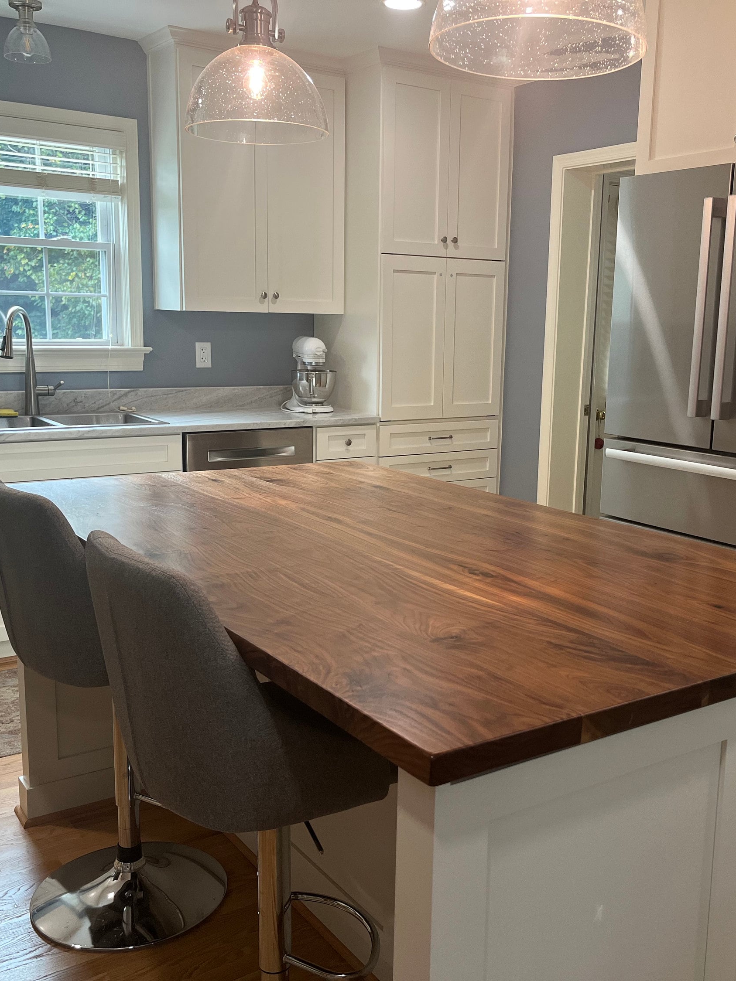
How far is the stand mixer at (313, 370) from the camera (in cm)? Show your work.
Edge pixels: (316, 337), (307, 413)
True size ≈ 35.5 cm
Apparent size = √((316 − 307)² + (413 − 337)²) = 77 px
Focal length ≈ 960 px
Distance = focal length × true size ÷ apparent size = 960 × 35.5 ÷ 77 = 442.6 cm
